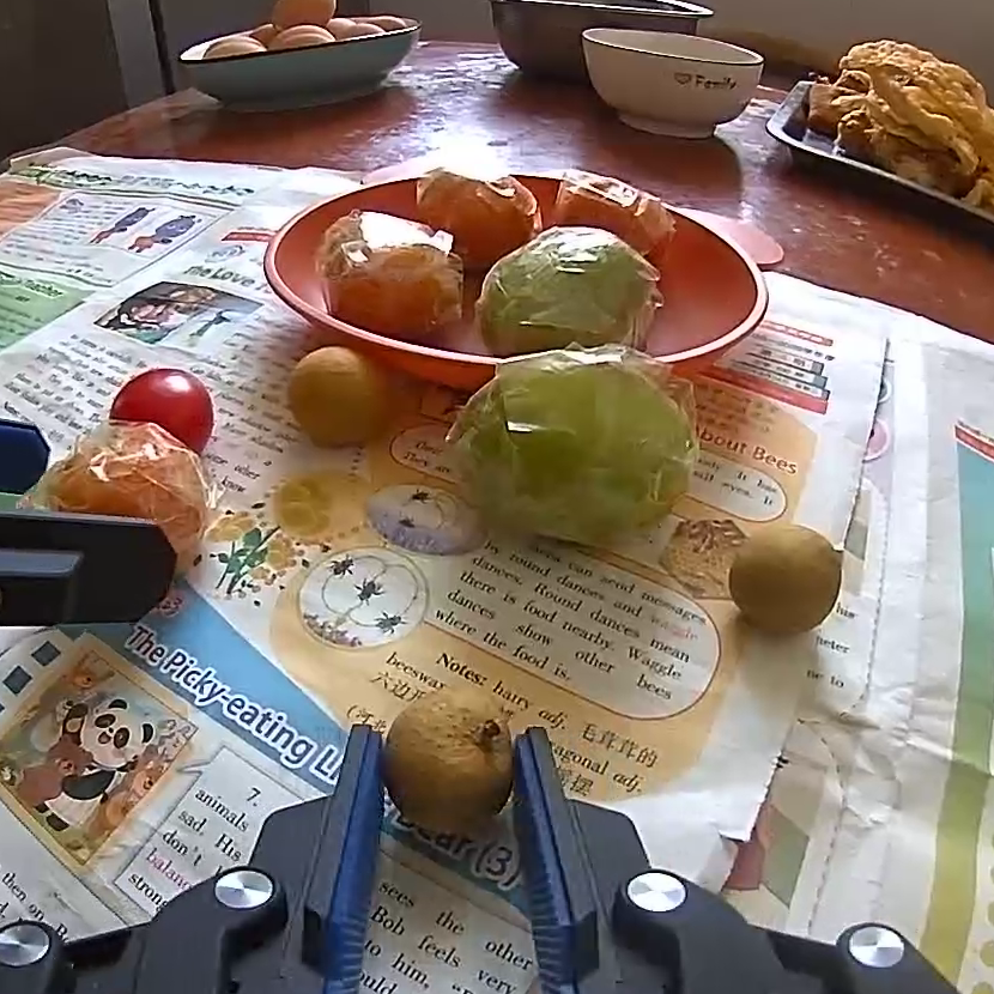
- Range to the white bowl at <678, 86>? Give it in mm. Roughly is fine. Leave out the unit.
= 339
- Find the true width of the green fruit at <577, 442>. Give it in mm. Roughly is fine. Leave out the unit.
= 50
